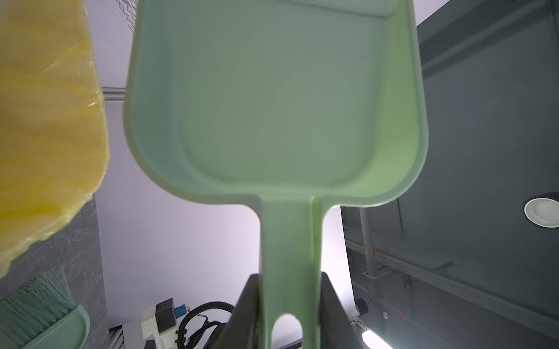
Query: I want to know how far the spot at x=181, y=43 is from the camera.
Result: 109 mm
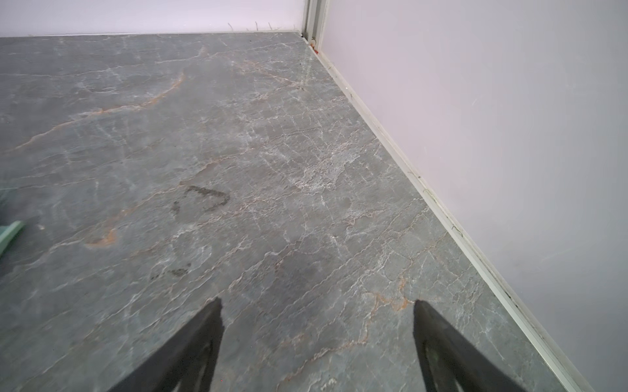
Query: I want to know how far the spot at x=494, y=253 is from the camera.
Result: 254 mm
